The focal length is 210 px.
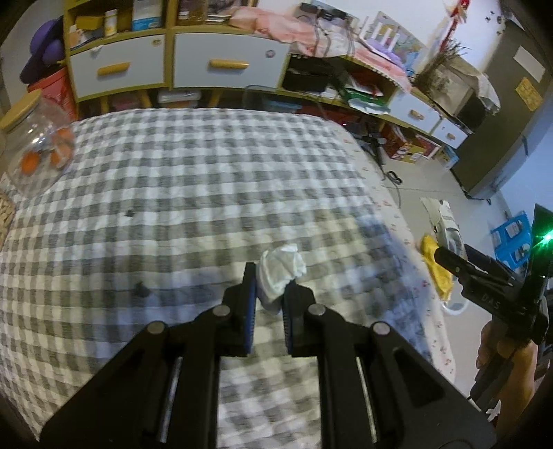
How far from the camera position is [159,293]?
0.170 meters

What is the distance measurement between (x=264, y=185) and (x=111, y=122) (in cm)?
28.2

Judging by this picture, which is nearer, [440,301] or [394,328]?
[394,328]

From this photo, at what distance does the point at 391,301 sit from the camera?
8.64 inches

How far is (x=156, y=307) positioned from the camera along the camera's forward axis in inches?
6.34

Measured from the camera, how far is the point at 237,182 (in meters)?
0.259

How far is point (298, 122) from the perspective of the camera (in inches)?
14.22

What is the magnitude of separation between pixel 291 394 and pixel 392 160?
3.903ft

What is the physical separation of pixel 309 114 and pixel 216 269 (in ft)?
2.785

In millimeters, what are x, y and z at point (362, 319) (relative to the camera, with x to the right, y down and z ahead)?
(105, 115, 200)

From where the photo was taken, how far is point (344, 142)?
0.382 metres

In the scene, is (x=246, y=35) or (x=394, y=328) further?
(x=246, y=35)

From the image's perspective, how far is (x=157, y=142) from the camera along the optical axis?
0.852 feet

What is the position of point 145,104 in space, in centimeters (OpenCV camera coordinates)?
(-45.2, -41.8, 61.3)

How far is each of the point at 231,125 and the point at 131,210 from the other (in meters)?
0.203

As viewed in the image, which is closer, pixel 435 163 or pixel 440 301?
pixel 440 301

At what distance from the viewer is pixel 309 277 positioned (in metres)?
0.216

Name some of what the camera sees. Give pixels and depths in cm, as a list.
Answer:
- checked tablecloth (194, 193): 23.6 cm
- crumpled tissue (282, 275): 10.2 cm
